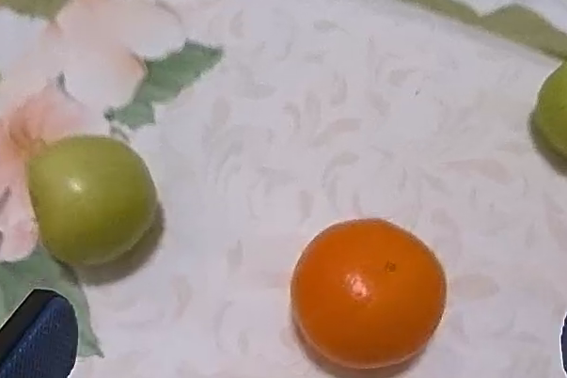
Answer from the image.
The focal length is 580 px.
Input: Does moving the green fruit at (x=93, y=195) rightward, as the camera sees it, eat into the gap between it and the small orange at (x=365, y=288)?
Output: Yes
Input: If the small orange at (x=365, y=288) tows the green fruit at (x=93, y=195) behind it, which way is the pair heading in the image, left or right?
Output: Right
